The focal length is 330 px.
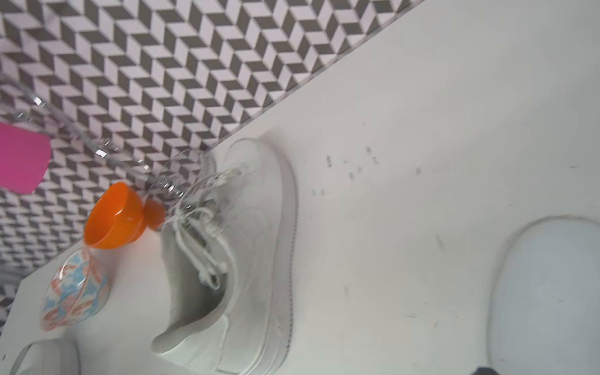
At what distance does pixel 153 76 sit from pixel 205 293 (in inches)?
13.14

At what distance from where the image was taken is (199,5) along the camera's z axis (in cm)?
43.6

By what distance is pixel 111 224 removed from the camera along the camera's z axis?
529 mm

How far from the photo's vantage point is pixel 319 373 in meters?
0.288

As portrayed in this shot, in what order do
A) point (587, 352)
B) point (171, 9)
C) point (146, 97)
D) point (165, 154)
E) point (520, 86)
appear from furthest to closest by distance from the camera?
point (165, 154) → point (146, 97) → point (171, 9) → point (520, 86) → point (587, 352)

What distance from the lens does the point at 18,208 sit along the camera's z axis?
62.4 centimetres

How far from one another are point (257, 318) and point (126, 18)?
1.279 feet

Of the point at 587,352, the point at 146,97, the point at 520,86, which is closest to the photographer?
the point at 587,352

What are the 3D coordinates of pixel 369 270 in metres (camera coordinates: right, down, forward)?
(0.064, 0.072, 0.309)

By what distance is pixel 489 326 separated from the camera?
0.799ft

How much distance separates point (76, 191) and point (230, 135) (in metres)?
0.327

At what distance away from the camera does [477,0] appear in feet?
1.307

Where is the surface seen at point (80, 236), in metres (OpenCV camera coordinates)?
(-0.469, 0.098, 0.698)

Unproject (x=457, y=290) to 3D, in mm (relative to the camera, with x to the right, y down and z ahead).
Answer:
(125, 76, 265)

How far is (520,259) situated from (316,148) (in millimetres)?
239

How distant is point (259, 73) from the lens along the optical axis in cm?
51.4

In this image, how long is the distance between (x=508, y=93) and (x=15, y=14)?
564 mm

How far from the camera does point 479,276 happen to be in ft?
0.860

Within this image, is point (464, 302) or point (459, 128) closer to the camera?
point (464, 302)

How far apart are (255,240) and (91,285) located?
1.129ft

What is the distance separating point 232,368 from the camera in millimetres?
290

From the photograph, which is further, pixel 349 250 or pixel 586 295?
pixel 349 250
